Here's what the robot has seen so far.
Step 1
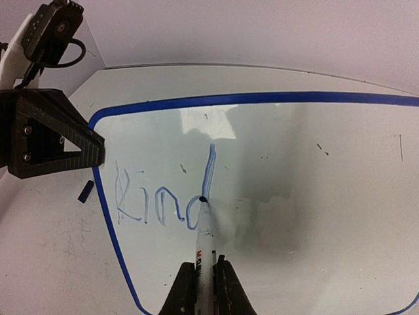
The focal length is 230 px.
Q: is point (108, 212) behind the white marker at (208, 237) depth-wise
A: Yes
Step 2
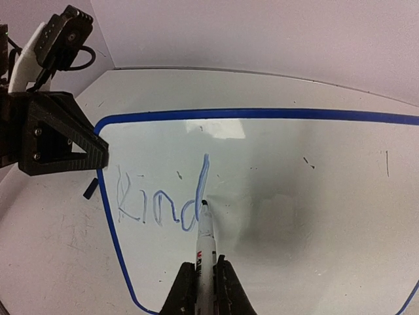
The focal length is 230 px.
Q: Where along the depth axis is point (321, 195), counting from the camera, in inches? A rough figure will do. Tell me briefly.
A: The distance between the lens and point (321, 195) is 5 inches.
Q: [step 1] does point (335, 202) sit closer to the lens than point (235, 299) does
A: No
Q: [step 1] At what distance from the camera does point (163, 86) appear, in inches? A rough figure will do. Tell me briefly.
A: Relative to the camera, point (163, 86) sits at a depth of 21 inches.
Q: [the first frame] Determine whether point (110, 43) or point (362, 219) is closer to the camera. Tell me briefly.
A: Of the two, point (110, 43) and point (362, 219), the one nearest the camera is point (362, 219).
